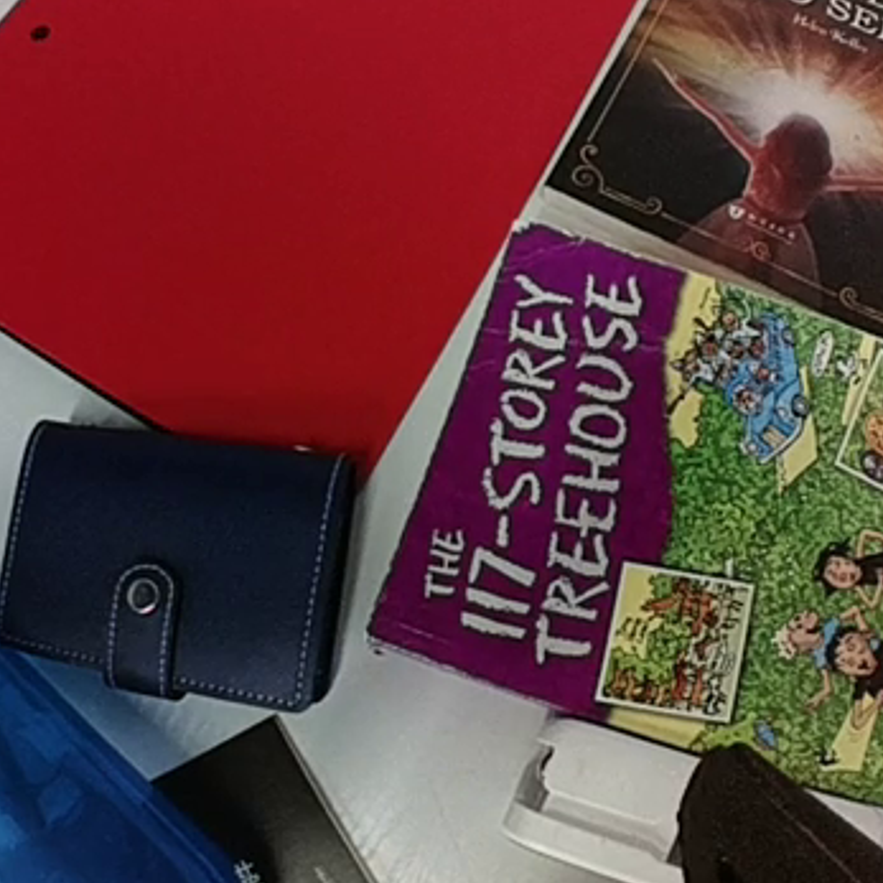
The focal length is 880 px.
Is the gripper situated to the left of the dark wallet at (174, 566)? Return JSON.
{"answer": false}

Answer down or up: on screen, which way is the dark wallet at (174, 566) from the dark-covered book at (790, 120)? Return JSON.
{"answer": "down"}

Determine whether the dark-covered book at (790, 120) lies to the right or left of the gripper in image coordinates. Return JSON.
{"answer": "right"}

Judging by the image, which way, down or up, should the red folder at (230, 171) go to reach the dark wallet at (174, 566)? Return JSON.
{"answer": "down"}

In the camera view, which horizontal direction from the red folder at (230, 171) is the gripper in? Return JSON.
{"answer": "right"}

